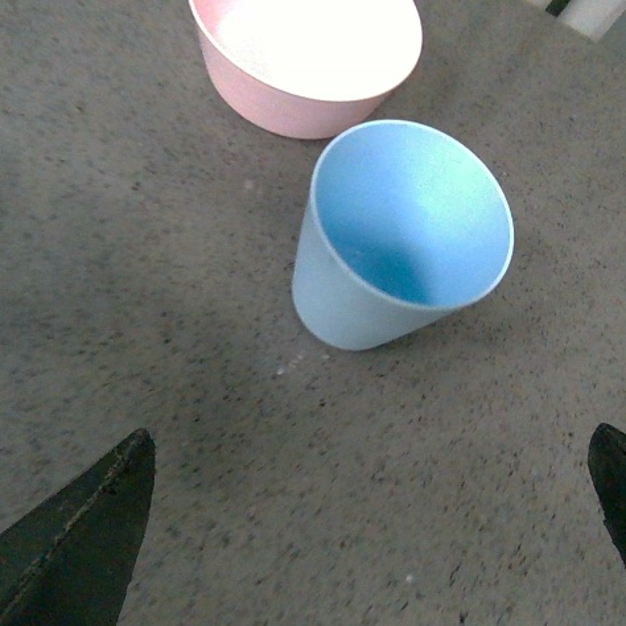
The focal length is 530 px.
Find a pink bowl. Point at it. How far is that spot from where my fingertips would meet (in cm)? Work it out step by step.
Where the fingertips would meet: pixel (367, 441), depth ≈ 10.0 cm
Pink bowl: pixel (304, 69), depth ≈ 30.3 cm
Forward = object depth - fingertip depth = 30.3 - 10.0 = 20.3 cm
Right of the fingertips ≈ -2.1 cm
Down from the fingertips ≈ -17.0 cm
Distance = sqrt(forward^2 + right^2 + down^2) = sqrt(20.3^2 + (-2.1)^2 + (-17.0)^2) = 26.6 cm
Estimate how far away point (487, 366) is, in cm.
26.5
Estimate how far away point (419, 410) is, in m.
0.246
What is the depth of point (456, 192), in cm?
20.9
